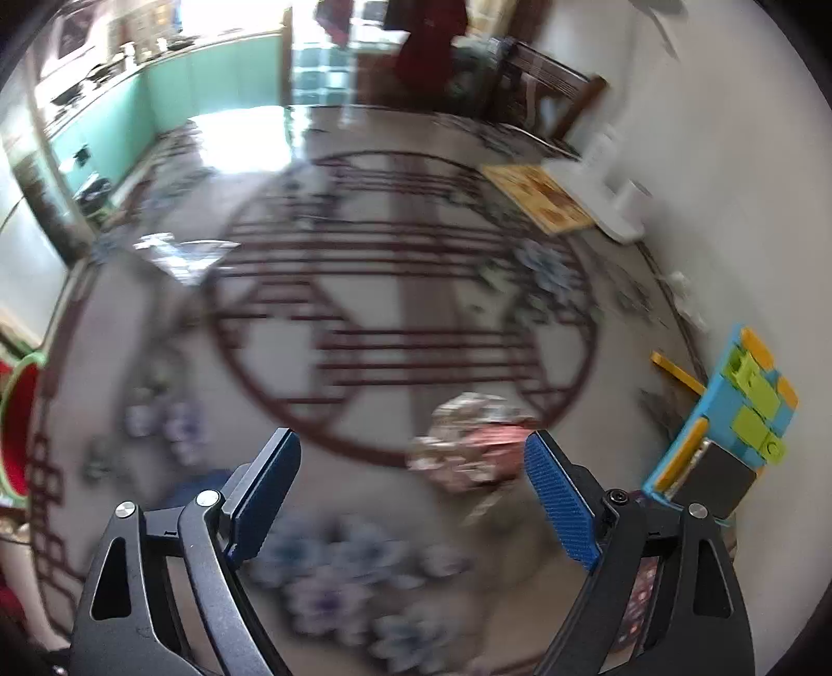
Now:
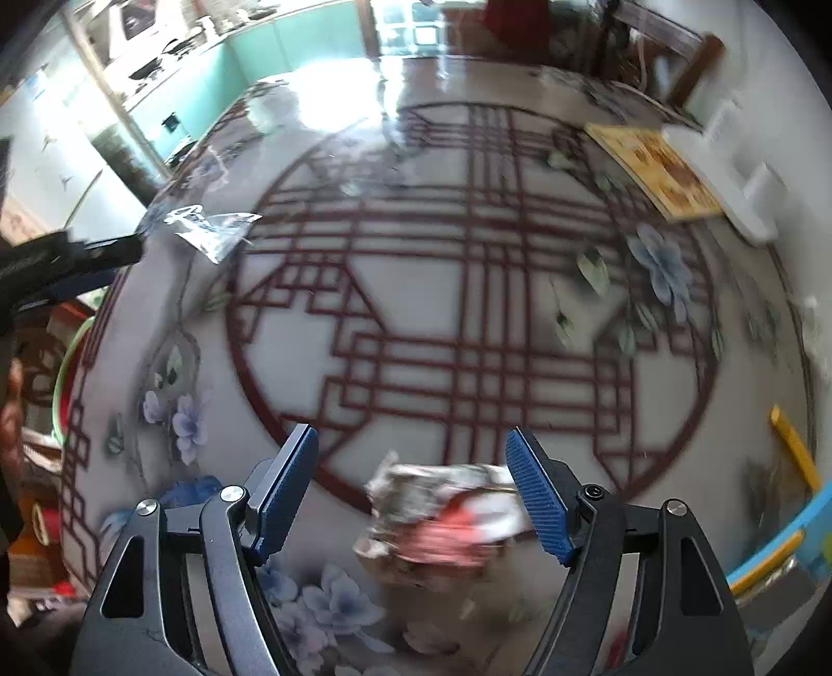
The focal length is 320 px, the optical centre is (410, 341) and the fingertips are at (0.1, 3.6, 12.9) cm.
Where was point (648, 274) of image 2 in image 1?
[533, 274]
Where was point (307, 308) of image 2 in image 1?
[286, 316]
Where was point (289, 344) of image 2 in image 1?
[276, 345]
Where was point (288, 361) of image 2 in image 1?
[279, 357]
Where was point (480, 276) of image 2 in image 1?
[414, 285]
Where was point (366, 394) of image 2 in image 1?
[350, 374]
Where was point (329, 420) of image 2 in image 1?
[323, 397]
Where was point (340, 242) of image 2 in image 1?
[303, 266]
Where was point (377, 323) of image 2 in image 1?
[347, 323]
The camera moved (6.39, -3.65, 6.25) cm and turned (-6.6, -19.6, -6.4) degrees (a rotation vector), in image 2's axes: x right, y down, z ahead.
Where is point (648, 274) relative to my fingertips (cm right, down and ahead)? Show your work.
Match in image 1: (533, 274)
Lens distortion: too large to triangulate
Depth ~ 20.1 cm
Right of the camera ~ 19.2 cm
Down from the camera ~ -5.4 cm
From the fingertips = (right, down, depth) - fingertips = (19.2, -5.4, 20.1) - (0.1, 3.6, 12.9) = (19.1, -9.0, 7.2) cm
Between the fingers? no
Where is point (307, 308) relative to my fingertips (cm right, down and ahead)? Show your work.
Match in image 1: (286, 316)
Lens distortion: small
Corrected for the turn = (286, 316) rotated by (6.6, 19.6, 6.4) degrees = (405, 274)
Parallax in x = 405 - 307 = 98 px
Pixels from centre = 405 - 410 = -5 px
Depth = (focal length * move right - pixels from centre * move ahead) / parallax = (320 * 6.39 - (-5) * 6.25) / 98 = (2044.8 - (-31.25)) / 98 = 2076.05 / 98 = 21.2 cm
Right of the camera ~ -7.1 cm
Down from the camera ~ -2.3 cm
From the fingertips = (right, down, depth) - fingertips = (-7.1, -2.3, 21.2) - (0.1, 3.6, 12.9) = (-7.2, -5.9, 8.3) cm
Between the fingers? no
